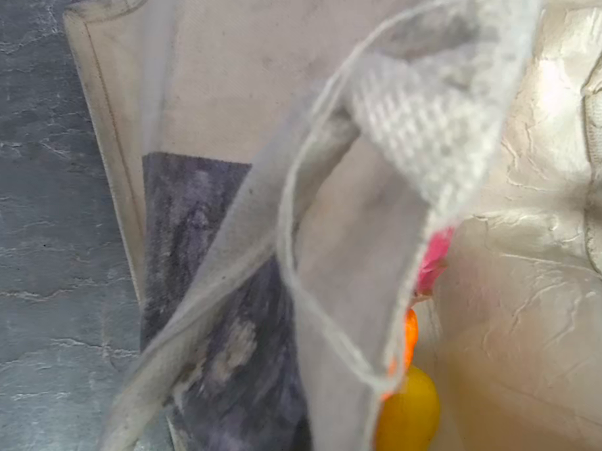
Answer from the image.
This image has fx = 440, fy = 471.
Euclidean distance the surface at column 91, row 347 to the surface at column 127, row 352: 2.2 cm
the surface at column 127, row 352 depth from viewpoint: 29.9 cm
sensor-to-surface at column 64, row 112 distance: 29.5 cm
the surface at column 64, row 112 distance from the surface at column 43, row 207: 6.0 cm
